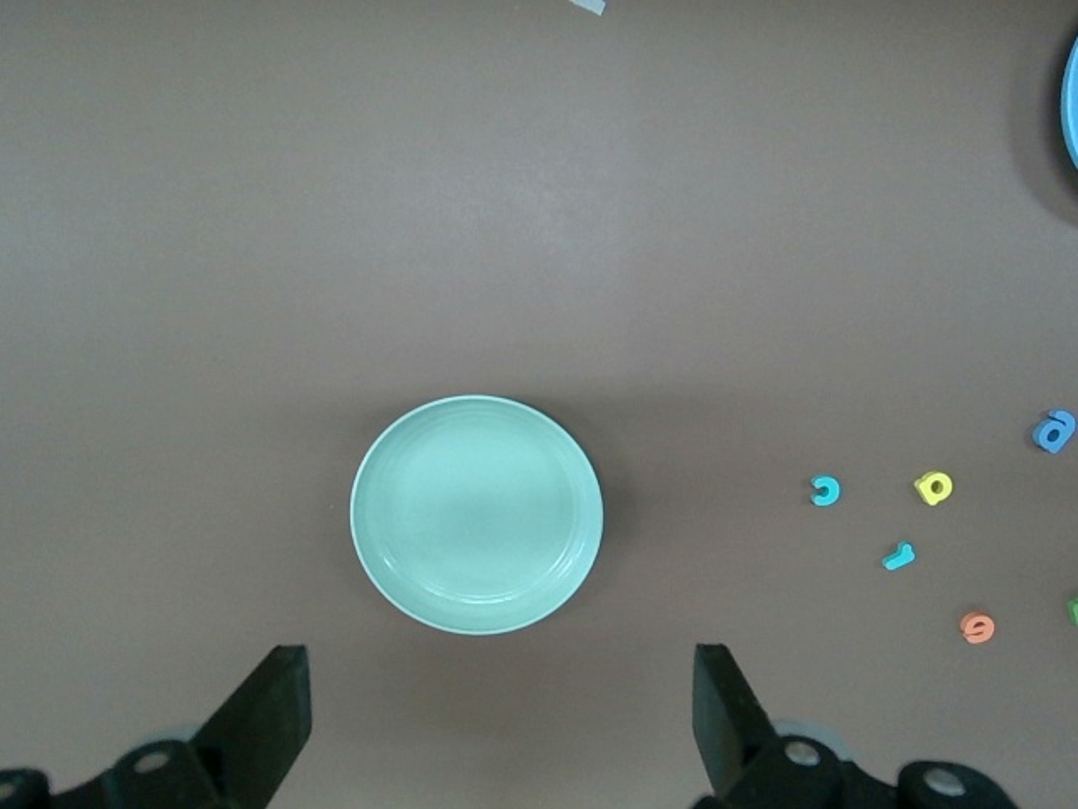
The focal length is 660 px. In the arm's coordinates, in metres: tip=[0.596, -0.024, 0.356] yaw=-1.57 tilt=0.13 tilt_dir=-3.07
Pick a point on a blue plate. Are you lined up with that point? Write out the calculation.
Blue plate: at (477, 501)
Going straight down, the gripper lands at: (527, 392)
Error right in the image ≈ -0.042 m
Error up in the image ≈ -0.088 m
Image right, in the arm's axes = (cos(yaw), sin(yaw)) = (cos(-1.57), sin(-1.57)) = (0.001, -1.000)
Image up, in the arm's axes = (-sin(yaw), cos(yaw)) = (1.000, 0.001)
Move = error right × image right + error up × image up = -0.042 × (0.001, -1.000) + (-0.088) × (1.000, 0.001) = (-0.088, 0.042) m
New position = tip + move = (0.596, -0.024) + (-0.088, 0.042) = (0.508, 0.018) m
Distance to move = √((-0.088)² + 0.042²) = 0.098 m
Lined up (within 0.02 m)? 0.098 ≥ 0.02, so no
